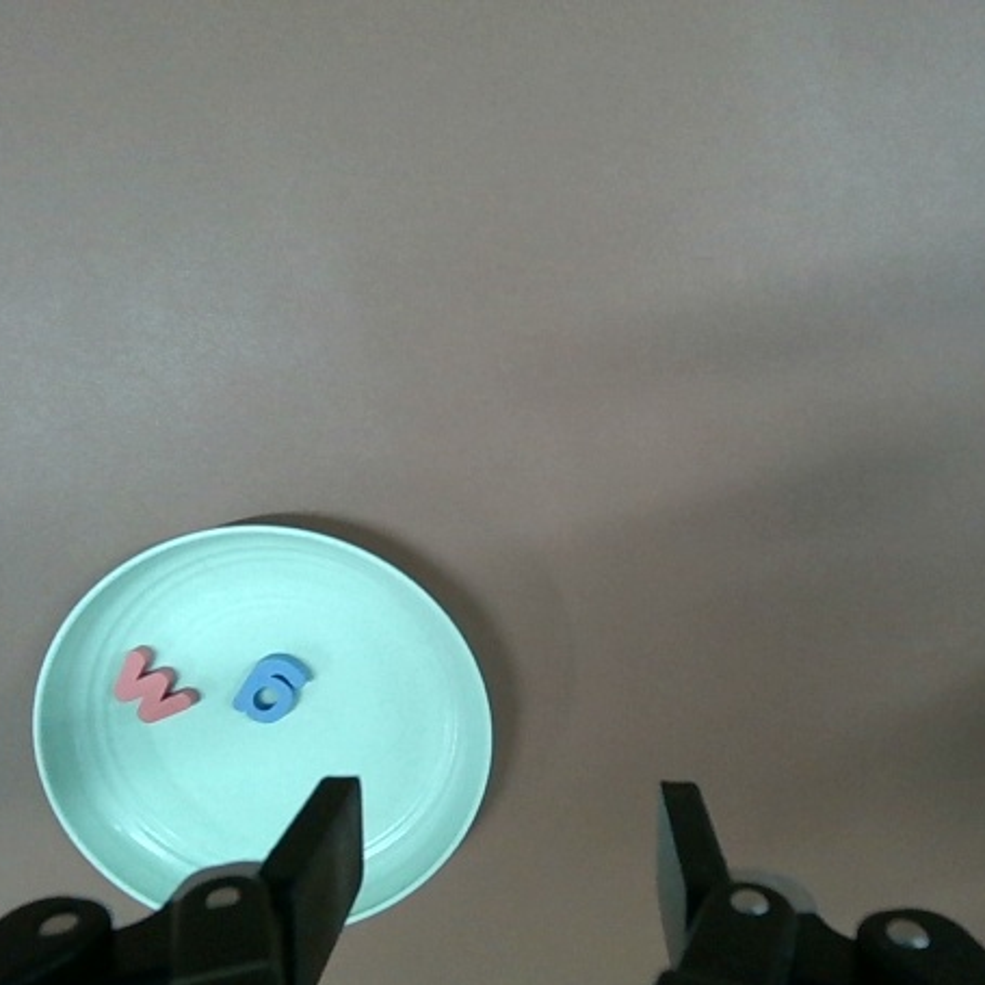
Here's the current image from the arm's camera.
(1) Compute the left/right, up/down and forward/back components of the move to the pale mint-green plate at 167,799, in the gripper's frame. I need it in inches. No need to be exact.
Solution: 7 in to the left, 3 in down and 9 in forward.
